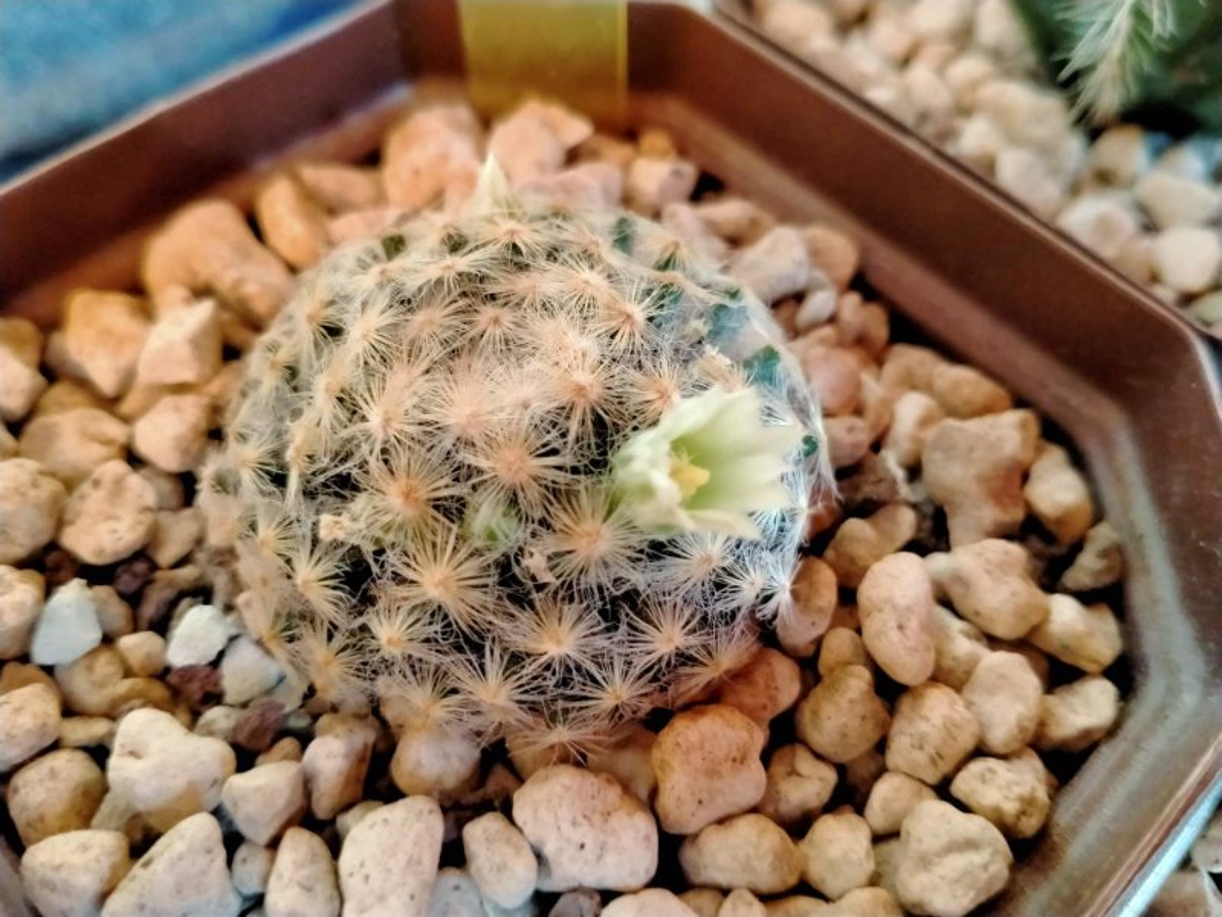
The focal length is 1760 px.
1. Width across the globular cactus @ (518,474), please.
1.8 inches
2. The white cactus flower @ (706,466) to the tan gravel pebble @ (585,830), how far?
1.3 inches
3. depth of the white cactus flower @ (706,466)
4.7 inches
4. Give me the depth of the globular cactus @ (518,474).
5.0 inches
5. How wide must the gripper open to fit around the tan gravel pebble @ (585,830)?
0.4 inches
